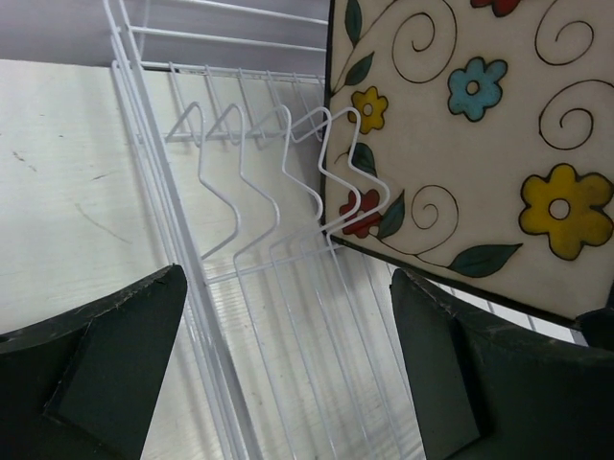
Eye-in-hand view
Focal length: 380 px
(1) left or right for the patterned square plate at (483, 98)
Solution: Right
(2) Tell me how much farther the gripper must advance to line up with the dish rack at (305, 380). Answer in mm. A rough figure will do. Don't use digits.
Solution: Fourteen millimetres
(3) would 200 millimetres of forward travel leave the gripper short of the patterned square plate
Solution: No
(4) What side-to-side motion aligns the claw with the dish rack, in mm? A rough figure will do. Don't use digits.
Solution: Right by ten millimetres
